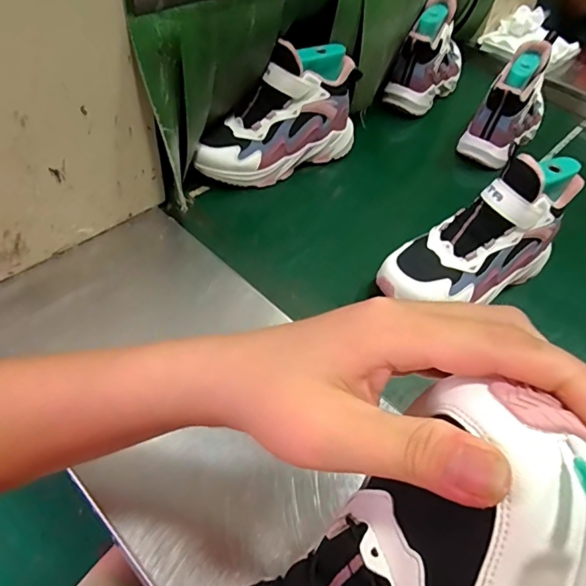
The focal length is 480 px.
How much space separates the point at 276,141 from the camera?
2.107 ft

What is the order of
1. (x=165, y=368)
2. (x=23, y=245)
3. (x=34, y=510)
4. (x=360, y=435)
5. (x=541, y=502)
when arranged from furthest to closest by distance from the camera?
1. (x=34, y=510)
2. (x=23, y=245)
3. (x=165, y=368)
4. (x=360, y=435)
5. (x=541, y=502)

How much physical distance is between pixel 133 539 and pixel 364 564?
0.229 meters

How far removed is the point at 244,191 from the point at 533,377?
0.550 metres

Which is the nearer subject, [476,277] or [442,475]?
[442,475]

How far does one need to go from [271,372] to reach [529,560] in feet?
0.331

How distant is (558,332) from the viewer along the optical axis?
0.552m

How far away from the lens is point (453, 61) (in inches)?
34.03

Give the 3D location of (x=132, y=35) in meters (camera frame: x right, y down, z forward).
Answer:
(-0.144, -0.232, 0.428)

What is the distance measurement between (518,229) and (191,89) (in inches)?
15.34

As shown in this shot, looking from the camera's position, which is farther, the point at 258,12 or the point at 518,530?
the point at 258,12

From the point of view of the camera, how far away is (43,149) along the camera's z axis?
434mm

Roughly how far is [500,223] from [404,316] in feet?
1.309

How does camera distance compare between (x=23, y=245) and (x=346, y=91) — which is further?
(x=346, y=91)

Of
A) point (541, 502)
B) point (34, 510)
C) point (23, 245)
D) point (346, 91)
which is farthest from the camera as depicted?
point (34, 510)

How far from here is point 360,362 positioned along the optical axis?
16.9cm

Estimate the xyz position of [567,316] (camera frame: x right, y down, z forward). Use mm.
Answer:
(335, 28, 580)

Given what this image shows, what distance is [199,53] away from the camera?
0.499 meters

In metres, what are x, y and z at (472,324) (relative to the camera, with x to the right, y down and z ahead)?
(0.062, 0.011, 0.164)

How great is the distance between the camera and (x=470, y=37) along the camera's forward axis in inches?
38.02

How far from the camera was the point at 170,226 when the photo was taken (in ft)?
1.828

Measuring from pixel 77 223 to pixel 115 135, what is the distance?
102mm

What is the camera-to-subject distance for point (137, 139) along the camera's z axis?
19.76 inches
